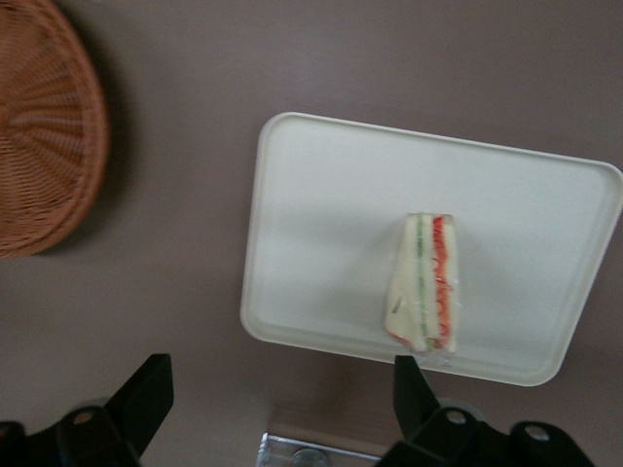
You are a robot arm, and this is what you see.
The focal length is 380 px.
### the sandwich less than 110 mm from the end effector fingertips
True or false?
false

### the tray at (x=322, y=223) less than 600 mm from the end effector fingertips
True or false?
true

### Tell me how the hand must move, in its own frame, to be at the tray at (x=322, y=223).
right by 23 mm, up by 26 mm and forward by 265 mm

